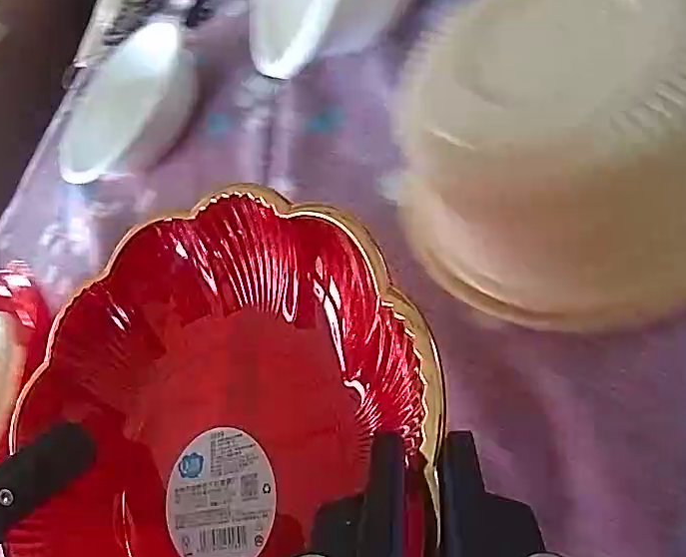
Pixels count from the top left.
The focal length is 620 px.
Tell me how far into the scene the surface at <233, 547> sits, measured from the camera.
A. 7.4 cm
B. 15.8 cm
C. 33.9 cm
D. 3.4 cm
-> B
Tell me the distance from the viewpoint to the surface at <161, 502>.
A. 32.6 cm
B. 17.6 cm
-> B
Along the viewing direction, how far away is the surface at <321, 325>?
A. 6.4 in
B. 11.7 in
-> A
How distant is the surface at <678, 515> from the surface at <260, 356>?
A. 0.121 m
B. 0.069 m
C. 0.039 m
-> A
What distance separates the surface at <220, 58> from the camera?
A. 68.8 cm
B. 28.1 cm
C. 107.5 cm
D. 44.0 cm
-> D
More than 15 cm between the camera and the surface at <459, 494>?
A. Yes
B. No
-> B
